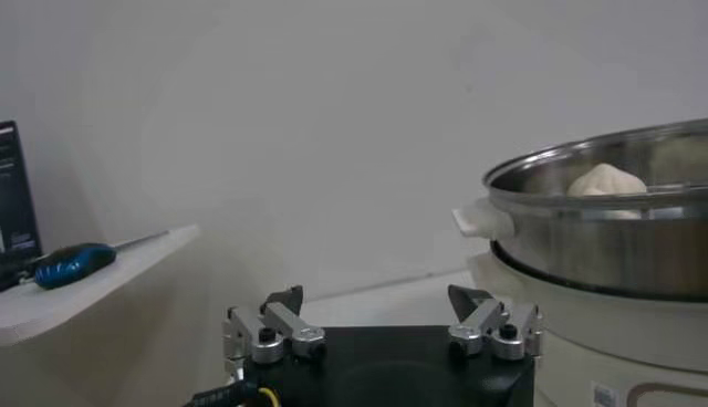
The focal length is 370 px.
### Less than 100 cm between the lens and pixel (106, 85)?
Yep

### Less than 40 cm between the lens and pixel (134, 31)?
Nope

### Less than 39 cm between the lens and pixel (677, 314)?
Yep

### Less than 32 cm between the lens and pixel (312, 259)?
Nope

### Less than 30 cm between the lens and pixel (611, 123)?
Nope

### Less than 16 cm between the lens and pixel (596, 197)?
Nope

